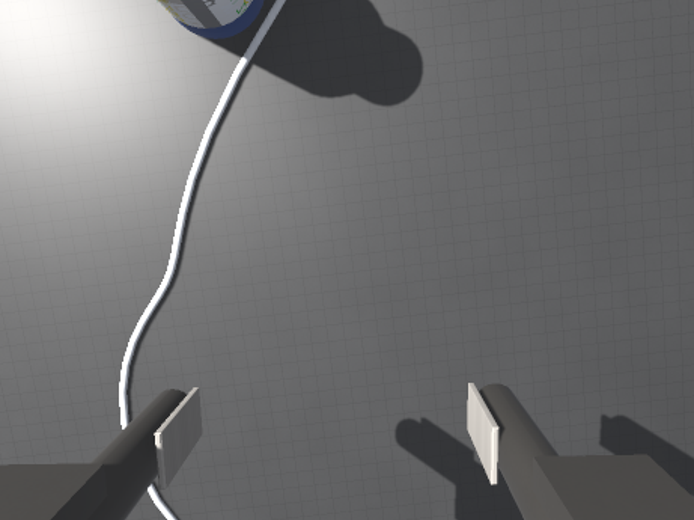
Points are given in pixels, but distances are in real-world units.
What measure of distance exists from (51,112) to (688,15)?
293 mm

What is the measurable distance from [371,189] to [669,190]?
0.140 m

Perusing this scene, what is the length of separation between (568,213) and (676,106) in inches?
2.68

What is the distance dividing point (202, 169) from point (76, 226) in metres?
0.067

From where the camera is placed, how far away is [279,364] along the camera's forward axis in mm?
258

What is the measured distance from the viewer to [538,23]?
237 millimetres

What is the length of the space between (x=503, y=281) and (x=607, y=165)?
0.072m

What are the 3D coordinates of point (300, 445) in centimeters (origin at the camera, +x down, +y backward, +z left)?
(9.4, -26.2, 2.3)

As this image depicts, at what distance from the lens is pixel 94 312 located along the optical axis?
25.7 centimetres

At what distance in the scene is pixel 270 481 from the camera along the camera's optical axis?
0.870ft

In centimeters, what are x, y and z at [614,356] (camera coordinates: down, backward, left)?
(4.8, -25.3, -13.2)

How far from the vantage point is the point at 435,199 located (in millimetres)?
247

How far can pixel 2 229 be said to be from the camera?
9.99 inches

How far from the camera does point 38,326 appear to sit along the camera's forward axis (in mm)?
259

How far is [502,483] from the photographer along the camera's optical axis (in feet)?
0.860

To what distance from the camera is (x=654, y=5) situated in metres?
0.235

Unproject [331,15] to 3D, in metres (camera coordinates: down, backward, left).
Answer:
(-0.110, -0.239, 0.007)
